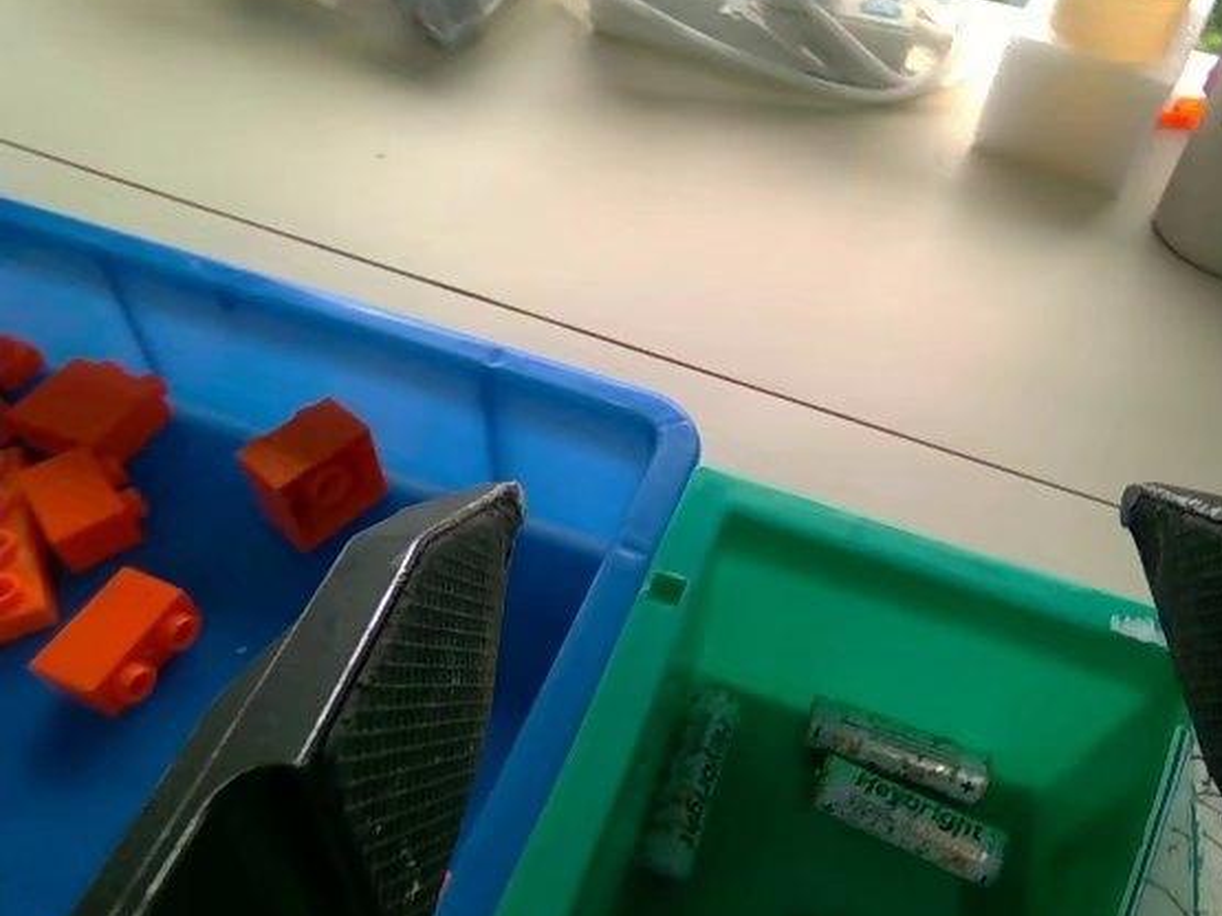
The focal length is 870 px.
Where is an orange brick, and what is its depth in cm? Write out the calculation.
Pixel: (139, 622)
Endpoints: (83, 607), (155, 679)
Size in the image = sqrt((155 - 83)^2 + (679 - 607)^2) = 102 px
Real size: about 2.6 cm
Distance = focal length * real size / size in the image = 870 * 2.6 / 102 = 22.2 cm
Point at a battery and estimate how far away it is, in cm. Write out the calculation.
Pixel: (853, 793)
Endpoints: (818, 779), (1001, 862)
Size in the image = sqrt((1001 - 818)^2 + (862 - 779)^2) = 201 px
Real size: about 4.4 cm
Distance = focal length * real size / size in the image = 870 * 4.4 / 201 = 19.0 cm
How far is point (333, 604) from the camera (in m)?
0.07
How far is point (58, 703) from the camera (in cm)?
21.4
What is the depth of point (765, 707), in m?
0.22
